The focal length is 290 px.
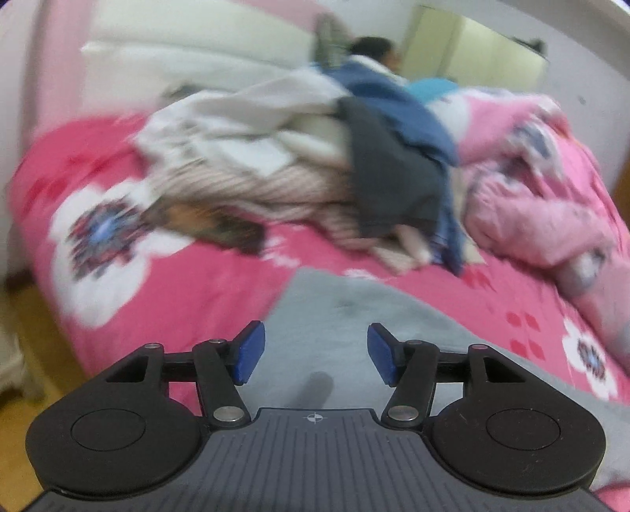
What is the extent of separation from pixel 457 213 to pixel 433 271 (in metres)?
0.277

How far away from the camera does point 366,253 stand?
441mm

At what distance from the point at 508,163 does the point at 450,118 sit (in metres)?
0.243

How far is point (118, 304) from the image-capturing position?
22.3 centimetres

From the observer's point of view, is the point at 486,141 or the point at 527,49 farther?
the point at 527,49

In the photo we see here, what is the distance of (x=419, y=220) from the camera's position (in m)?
0.407

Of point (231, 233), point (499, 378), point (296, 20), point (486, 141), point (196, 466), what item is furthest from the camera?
point (296, 20)

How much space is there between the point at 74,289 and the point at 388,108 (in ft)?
1.695

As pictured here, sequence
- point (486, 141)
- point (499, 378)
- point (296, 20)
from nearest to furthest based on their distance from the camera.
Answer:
point (499, 378) → point (486, 141) → point (296, 20)

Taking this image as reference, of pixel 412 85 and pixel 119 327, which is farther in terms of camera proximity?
pixel 412 85

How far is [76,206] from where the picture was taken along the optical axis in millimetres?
288

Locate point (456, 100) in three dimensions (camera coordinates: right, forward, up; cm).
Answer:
(37.1, 63.9, 42.4)

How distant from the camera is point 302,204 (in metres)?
0.421

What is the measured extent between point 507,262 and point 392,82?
515 mm

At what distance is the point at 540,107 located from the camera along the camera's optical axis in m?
0.603

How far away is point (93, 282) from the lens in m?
0.232

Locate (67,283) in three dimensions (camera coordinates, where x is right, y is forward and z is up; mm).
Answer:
(-267, 231, -26)

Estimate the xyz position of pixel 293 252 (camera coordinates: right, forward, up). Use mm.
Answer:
(-29, 368, 9)

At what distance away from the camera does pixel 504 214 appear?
610 millimetres

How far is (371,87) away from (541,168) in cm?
57.8

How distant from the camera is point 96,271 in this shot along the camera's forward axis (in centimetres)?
24.0

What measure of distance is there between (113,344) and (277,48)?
1.050 meters

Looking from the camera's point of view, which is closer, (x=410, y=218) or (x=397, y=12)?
(x=410, y=218)
